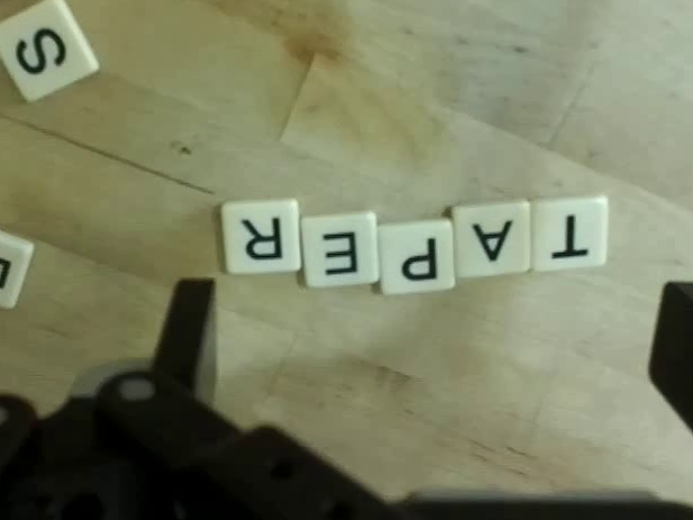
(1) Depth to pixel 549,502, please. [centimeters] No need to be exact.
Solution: Approximately 10 centimeters
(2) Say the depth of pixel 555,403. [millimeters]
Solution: Approximately 233 millimeters
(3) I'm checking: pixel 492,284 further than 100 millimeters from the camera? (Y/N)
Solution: Y
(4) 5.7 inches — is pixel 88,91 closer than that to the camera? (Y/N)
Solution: N
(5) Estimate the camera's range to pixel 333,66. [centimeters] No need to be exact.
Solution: Approximately 19 centimeters
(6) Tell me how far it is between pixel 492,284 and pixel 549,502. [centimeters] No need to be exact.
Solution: Approximately 12 centimeters
